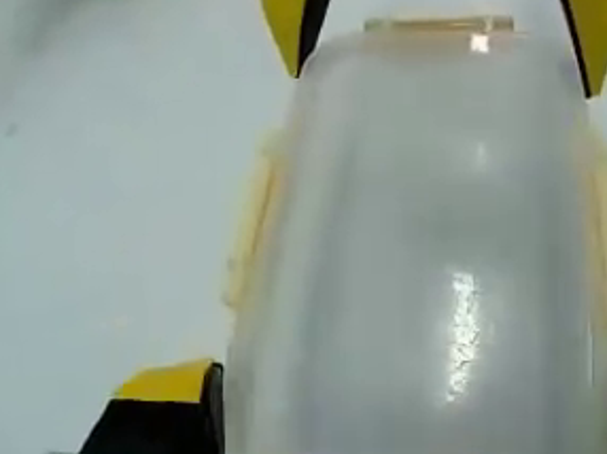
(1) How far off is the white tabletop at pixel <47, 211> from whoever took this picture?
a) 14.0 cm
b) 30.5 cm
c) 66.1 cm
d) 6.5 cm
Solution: b
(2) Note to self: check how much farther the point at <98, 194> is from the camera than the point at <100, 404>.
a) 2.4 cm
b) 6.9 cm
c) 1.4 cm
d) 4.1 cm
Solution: b
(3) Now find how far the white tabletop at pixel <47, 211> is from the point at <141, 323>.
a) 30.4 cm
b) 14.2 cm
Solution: b
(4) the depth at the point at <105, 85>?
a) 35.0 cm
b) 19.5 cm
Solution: a
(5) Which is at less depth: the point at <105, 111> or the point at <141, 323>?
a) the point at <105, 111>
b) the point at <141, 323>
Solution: b
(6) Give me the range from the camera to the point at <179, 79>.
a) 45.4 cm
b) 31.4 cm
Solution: b
